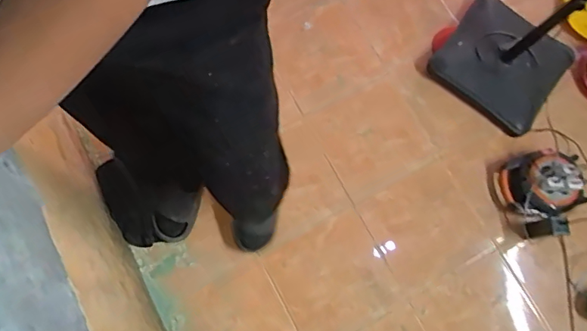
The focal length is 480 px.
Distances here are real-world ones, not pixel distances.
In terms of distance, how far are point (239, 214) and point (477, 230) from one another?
2.792ft

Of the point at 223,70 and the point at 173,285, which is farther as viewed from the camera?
the point at 173,285

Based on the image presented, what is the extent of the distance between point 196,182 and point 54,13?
83.9cm

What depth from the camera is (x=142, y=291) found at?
117.4 cm

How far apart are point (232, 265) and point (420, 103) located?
0.715 metres

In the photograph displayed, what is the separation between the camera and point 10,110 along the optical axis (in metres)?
0.299

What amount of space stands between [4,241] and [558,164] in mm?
1244

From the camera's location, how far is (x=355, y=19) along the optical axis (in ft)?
4.986

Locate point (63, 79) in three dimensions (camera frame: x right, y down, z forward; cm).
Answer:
(-14.4, -5.4, 30.1)

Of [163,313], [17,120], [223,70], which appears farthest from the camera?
[163,313]

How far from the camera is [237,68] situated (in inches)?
21.14

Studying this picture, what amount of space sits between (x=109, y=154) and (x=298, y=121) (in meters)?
0.540

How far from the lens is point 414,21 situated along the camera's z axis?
1.487 m

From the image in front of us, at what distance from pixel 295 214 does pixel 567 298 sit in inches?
29.76

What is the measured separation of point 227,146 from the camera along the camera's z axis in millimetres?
612

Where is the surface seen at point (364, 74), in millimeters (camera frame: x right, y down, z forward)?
(218, -277, 1455)

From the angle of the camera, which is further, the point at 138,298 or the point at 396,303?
the point at 396,303

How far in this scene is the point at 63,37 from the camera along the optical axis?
29.0cm

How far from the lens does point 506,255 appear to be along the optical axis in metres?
1.309

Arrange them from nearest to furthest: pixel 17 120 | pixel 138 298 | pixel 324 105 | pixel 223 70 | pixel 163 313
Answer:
pixel 17 120 < pixel 223 70 < pixel 138 298 < pixel 163 313 < pixel 324 105

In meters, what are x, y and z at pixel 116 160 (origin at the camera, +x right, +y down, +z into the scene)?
(-0.459, -0.012, 1.248)

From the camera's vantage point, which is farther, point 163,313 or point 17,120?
point 163,313

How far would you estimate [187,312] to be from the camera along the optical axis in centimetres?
124.9
